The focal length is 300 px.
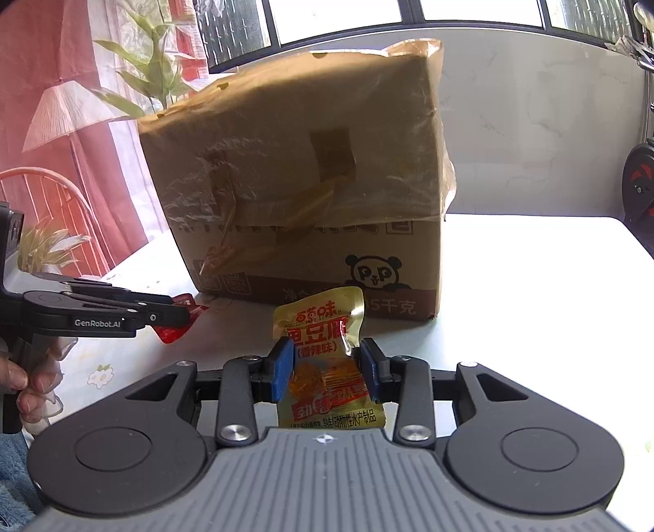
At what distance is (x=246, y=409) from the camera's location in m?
0.066

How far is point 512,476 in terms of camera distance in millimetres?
39

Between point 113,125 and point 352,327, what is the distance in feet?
2.309

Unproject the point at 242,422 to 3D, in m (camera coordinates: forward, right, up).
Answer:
(0.061, -0.019, -0.034)

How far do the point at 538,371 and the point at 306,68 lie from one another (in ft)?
0.889

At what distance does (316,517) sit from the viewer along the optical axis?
0.036m

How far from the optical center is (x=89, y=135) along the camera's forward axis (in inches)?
17.86

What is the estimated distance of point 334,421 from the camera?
11.7cm

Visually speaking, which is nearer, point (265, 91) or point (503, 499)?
point (503, 499)

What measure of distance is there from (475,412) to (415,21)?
5.446ft

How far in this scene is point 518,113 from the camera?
3.552 feet

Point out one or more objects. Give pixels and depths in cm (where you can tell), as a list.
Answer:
- gold snack pouch (323, 352): 13.6 cm
- red packet (174, 333)
- plant (135, 82): 52.5 cm

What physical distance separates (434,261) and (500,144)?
137.2cm

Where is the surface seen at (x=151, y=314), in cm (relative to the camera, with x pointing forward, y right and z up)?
(19.4, -12.6, -3.1)

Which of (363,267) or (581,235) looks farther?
(581,235)

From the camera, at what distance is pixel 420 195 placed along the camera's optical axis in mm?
197

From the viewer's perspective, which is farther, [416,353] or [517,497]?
[416,353]

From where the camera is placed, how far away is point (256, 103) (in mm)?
195
